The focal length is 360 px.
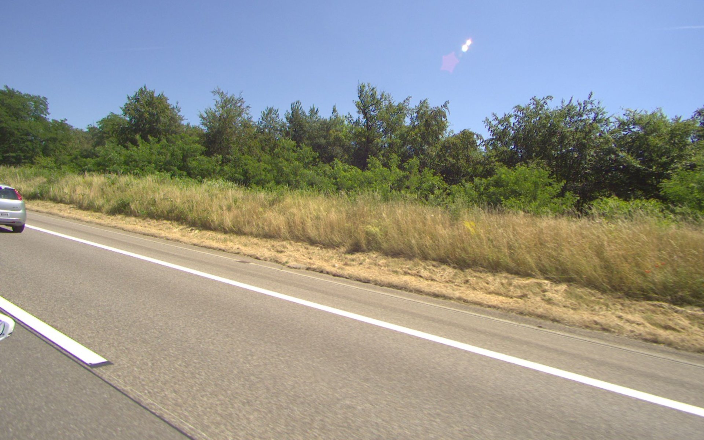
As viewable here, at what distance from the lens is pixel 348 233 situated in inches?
554

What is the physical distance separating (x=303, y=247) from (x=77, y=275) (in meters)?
8.07

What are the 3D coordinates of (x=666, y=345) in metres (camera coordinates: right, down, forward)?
(6.13, 2.19, 7.09)

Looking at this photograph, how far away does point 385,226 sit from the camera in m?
13.9

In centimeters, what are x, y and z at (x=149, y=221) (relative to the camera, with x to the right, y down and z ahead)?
(-1117, -43, 1976)

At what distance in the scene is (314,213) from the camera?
15.7m

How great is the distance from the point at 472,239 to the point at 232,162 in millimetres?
33778

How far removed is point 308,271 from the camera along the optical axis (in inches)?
458

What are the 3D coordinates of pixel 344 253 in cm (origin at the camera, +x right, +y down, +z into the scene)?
(-32, 84, 1331)

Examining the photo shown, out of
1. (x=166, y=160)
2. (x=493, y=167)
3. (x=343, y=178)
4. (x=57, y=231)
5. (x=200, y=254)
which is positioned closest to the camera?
(x=200, y=254)

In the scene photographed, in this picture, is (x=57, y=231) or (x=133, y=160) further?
(x=133, y=160)

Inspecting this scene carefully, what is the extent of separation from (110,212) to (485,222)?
2191 centimetres

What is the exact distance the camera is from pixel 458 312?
825 centimetres

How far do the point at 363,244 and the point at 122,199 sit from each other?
16520 millimetres

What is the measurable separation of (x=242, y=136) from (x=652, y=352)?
49050mm

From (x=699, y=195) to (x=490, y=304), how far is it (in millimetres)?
18609

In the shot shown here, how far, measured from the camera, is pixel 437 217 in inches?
517

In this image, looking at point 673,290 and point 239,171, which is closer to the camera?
point 673,290

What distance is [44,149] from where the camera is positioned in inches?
2847

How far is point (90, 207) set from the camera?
937 inches

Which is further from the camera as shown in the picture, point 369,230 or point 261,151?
point 261,151

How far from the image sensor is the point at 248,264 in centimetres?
1169

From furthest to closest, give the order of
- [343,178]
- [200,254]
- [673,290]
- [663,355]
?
[343,178] → [200,254] → [673,290] → [663,355]
